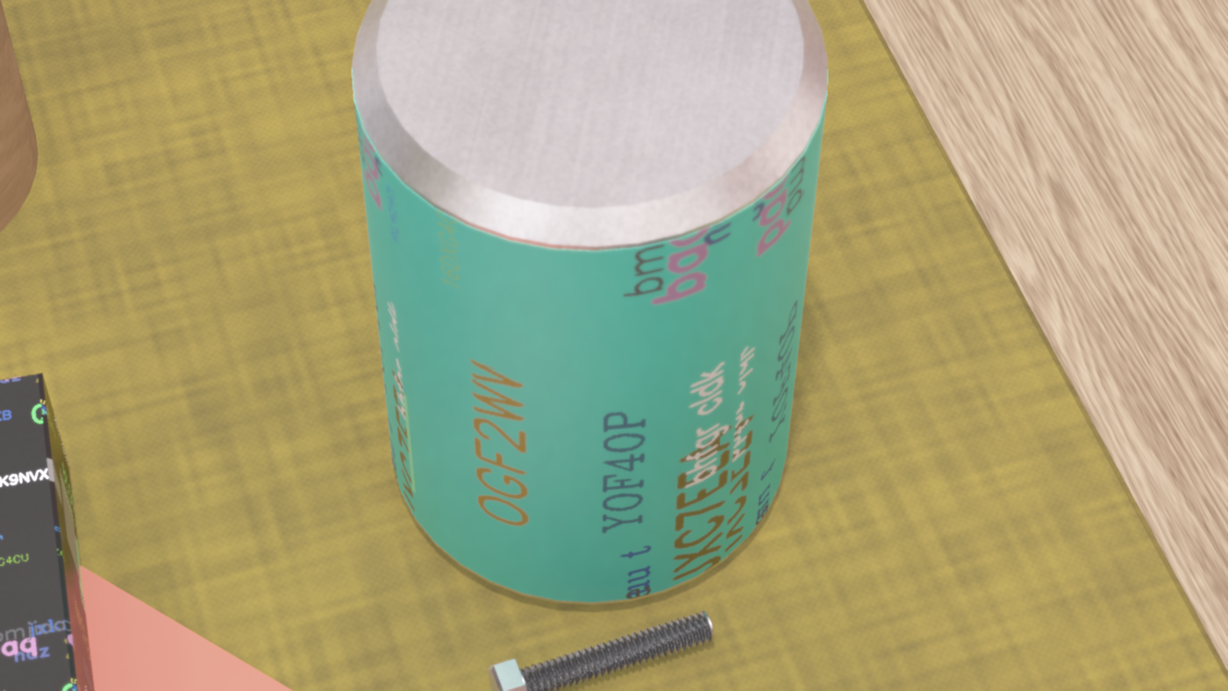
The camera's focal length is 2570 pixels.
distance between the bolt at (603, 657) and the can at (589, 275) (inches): 3.7
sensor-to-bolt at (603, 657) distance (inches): 17.7
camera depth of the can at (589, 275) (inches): 15.1
